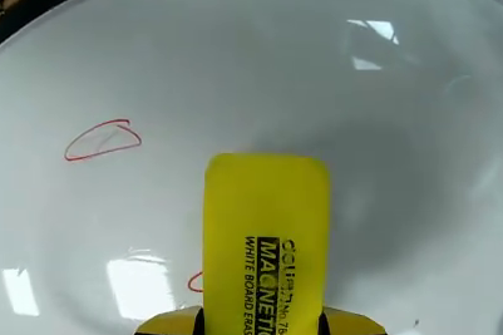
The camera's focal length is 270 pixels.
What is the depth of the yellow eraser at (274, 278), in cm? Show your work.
Real span ≈ 4.3 cm
Edges: (203, 278), (324, 278)
Span in the image = 324 − 203 = 121 px
Depth = focal length × real span / span in the image = 270 × 4.3 / 121 = 9.6 cm
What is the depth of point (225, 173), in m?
0.093
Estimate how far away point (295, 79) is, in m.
0.148
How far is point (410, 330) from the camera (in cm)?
15.1
